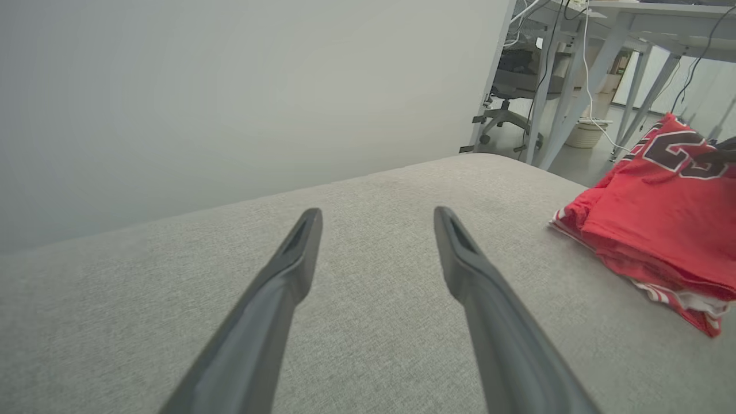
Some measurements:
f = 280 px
In terms of distance to the camera, which is greater: the spot at 415,33 or the pale wall at 229,85?
spot at 415,33
11 cm — is the spot at 171,268 closer than that to the camera?
No
camera distance: the spot at 563,112 less than the spot at 364,371?
No
